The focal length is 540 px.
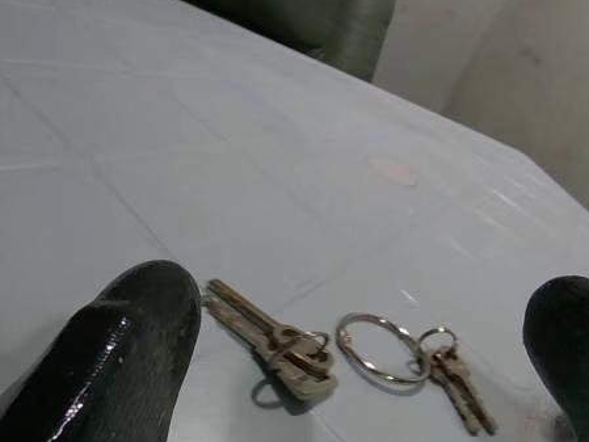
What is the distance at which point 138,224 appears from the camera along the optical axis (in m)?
0.227

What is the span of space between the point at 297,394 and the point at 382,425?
0.110 ft

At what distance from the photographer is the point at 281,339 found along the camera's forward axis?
0.618 ft

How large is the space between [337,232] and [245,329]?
0.126m

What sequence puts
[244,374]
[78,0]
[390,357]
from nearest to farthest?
[244,374] → [390,357] → [78,0]

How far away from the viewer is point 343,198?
0.355m

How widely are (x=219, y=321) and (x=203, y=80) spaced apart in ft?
1.021

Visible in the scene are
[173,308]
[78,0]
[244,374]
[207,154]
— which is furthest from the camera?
[78,0]

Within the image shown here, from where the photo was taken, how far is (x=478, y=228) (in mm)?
425

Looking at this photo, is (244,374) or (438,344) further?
(438,344)

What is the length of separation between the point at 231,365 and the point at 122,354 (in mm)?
111

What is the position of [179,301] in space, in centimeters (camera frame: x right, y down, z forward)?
(-1.9, 1.4, 9.1)

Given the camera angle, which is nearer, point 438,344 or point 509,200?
point 438,344

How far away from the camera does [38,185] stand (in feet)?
0.731

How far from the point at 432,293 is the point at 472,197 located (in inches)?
9.69

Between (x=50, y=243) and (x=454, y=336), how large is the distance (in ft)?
0.590

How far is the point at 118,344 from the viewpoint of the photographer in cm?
7.0

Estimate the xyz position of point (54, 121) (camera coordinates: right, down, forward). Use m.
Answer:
(-0.121, -0.050, 0.278)

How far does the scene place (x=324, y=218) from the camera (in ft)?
1.030

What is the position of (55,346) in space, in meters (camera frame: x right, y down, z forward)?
(-0.030, 0.016, 0.069)

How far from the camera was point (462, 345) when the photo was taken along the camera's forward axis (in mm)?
248

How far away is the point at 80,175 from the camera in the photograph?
24.3cm

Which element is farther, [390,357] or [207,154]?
[207,154]
